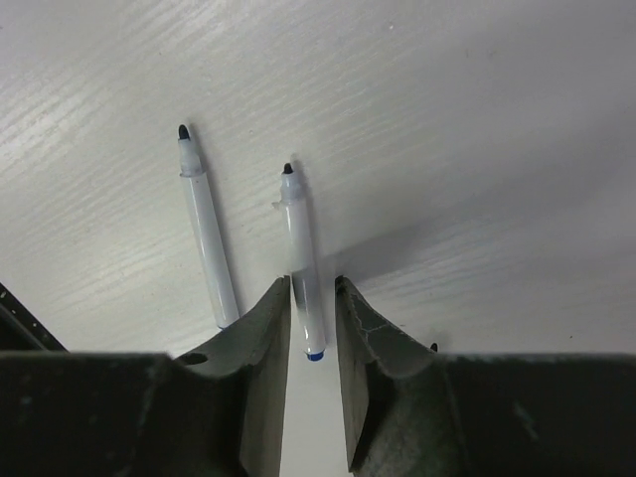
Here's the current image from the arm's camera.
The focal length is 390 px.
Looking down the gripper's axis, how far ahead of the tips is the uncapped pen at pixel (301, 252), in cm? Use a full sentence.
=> Moving straight along its axis, the tool tip reaches the level of the uncapped pen at pixel (301, 252) after 0.6 cm.
